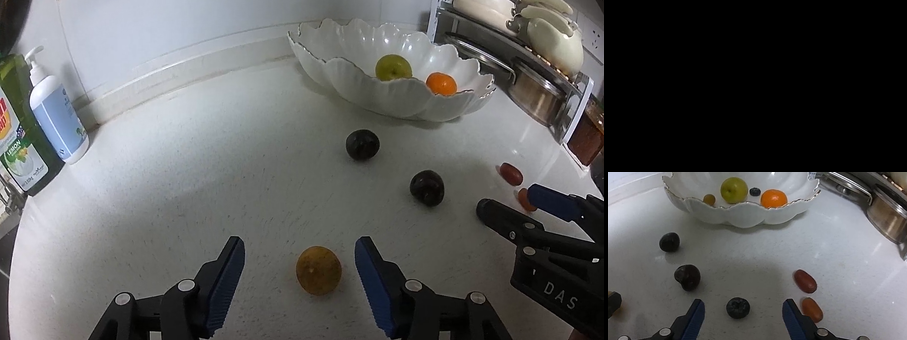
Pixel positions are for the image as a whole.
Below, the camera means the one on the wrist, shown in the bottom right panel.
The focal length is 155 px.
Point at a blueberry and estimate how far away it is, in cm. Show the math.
Pixel: (738, 307)
Opposite edges: (725, 308), (750, 308)
Apparent size = 750 - 725 = 25 px
Real size ≈ 2.3 cm
Depth = focal length * real size / apparent size = 155 * 2.3 / 25 = 14.3 cm
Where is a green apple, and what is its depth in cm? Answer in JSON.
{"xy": [734, 190], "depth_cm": 23.9}
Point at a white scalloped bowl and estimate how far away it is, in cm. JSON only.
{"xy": [741, 217], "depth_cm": 17.8}
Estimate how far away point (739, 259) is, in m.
0.196
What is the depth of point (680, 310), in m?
0.147
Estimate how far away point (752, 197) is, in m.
0.287
